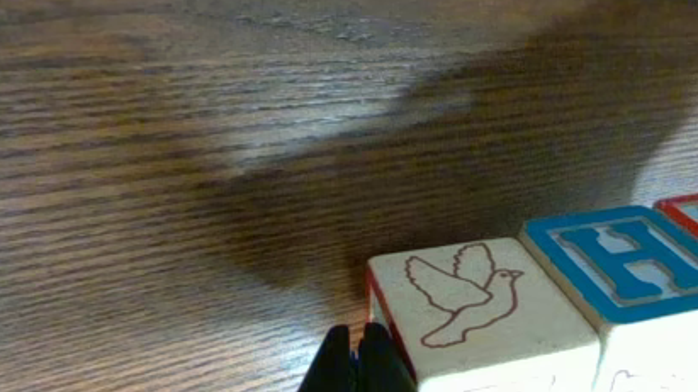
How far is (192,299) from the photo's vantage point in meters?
0.093

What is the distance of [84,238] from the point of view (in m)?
0.081

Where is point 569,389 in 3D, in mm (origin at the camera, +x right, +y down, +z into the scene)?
(36, 31, 90)

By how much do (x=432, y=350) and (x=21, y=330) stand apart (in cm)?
6.1

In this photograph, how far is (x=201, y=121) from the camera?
80mm

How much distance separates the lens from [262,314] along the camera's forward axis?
10.1cm

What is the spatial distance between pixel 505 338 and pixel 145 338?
0.190 ft

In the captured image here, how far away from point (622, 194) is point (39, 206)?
4.79 inches

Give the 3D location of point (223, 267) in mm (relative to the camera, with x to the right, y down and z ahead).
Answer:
(-21, 12, 93)

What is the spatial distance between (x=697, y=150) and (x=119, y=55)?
136 millimetres

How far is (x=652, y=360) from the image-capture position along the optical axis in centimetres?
9.2

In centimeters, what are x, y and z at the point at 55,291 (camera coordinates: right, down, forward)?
(-4.3, 1.4, 8.2)

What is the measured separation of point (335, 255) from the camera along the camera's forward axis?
10.2 centimetres

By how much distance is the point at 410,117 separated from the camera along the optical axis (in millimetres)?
95

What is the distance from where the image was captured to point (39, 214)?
0.250 ft

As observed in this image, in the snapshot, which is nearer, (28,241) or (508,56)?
(28,241)

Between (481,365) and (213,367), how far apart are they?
4.8 centimetres

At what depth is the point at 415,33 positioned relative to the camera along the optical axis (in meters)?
0.088

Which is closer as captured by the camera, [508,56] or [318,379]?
[318,379]
